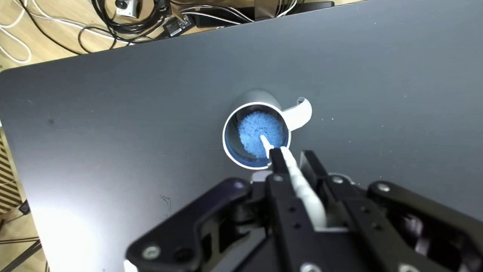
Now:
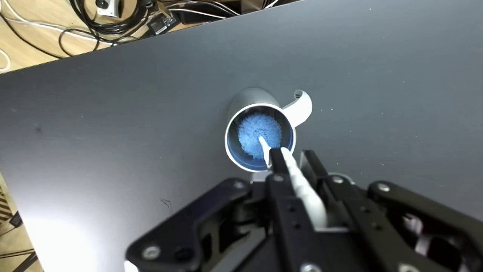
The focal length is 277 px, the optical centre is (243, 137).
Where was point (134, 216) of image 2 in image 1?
[135, 210]
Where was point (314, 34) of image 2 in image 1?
[320, 45]
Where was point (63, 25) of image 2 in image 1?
[83, 23]
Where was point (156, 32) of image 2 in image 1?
[171, 34]
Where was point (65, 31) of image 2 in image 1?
[84, 29]
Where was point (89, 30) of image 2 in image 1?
[108, 28]
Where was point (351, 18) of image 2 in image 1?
[357, 31]
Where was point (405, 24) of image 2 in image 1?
[410, 39]
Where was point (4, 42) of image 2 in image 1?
[27, 36]
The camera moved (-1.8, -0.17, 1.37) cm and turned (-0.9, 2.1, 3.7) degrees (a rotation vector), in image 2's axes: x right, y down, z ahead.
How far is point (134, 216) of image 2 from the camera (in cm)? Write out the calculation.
Match in image 1: (135, 210)
Lens distortion: small
Without the rotation = (135, 210) rotated by (0.9, -2.1, -3.7) degrees = (129, 214)
Disparity in x = 129 - 134 = -5 px, too small to triangulate
Estimated depth ≈ 61.1 cm
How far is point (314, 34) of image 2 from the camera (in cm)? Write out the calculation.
Match in image 1: (320, 45)
Lens distortion: small
Without the rotation = (320, 45) rotated by (0.9, -2.1, -3.7) degrees = (303, 37)
Disparity in x = 303 - 314 = -11 px
Pixels from centre = 303 - 243 = 60 px
Depth = (focal length · move right - pixels from centre · move ahead) / disparity = (277 · (-1.8) - 60 · 1.37) / (-11) = (-498.6 - 82.2) / (-11) = -580.8 / (-11) = 52.8 cm
